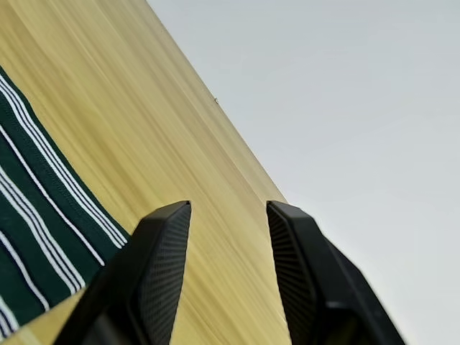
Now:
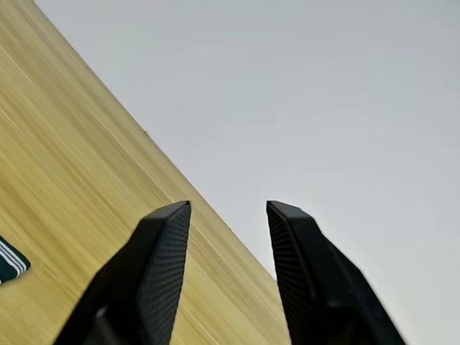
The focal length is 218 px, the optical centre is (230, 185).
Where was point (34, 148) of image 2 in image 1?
[125, 114]
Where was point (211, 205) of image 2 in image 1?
[277, 191]
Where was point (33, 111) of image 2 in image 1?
[121, 73]
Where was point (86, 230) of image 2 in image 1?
hidden
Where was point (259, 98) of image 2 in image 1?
[356, 68]
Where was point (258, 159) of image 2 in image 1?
[342, 144]
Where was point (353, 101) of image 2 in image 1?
out of view
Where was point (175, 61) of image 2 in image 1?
[257, 23]
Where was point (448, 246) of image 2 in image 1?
out of view
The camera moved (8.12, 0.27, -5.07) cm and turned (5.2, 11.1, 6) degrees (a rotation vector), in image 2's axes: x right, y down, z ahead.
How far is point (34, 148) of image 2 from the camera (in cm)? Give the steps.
Match in image 1: (125, 114)
Lens distortion: small
Corrected for the turn = (125, 114) rotated by (-5.2, -11.1, -6) degrees = (64, 143)
Disparity in x = 64 - 34 = 30 px
Pixels from centre = 64 - 230 = -166 px
Depth = (focal length * move right - pixels from centre * move ahead) / disparity = (218 * 8.12 - (-166) * (-5.07)) / 30 = (1770.16 - 841.62) / 30 = 928.54 / 30 = 31.0 cm
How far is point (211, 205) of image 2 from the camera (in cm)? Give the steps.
Match in image 1: (277, 191)
Lens distortion: small
Corrected for the turn = (277, 191) rotated by (-5.2, -11.1, -6) degrees = (236, 208)
Disparity in x = 236 - 211 = 25 px
Pixels from centre = 236 - 230 = 6 px
Depth = (focal length * move right - pixels from centre * move ahead) / disparity = (218 * 8.12 - 6 * (-5.07)) / 25 = (1770.16 - (-30.42)) / 25 = 1800.58 / 25 = 72.0 cm
